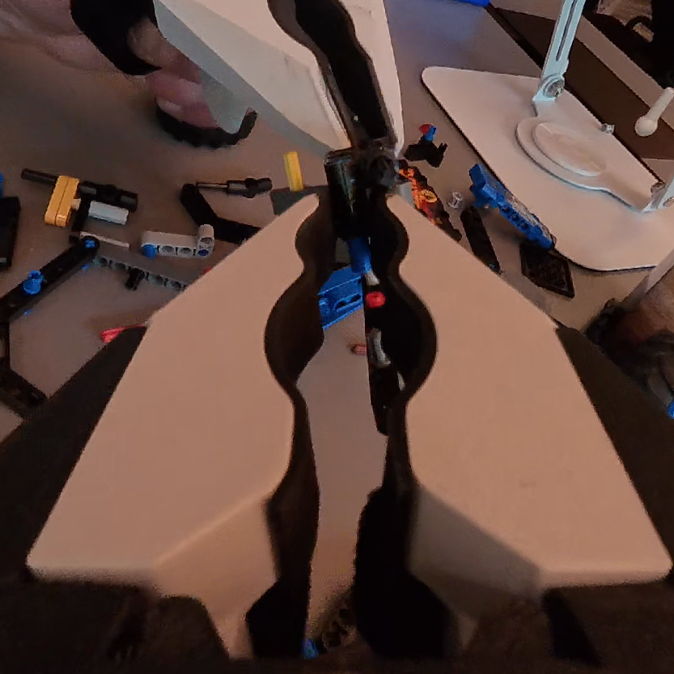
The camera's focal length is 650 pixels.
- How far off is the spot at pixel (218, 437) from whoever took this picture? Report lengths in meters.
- 0.079 meters
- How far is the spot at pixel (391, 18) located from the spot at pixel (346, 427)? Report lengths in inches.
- 16.9 inches
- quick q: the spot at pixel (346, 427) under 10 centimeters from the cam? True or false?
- False
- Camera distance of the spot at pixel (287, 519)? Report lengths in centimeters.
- 7.4 centimeters
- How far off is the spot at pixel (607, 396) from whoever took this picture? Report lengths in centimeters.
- 8.4 centimeters
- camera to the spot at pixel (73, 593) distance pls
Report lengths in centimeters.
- 6.5 centimeters
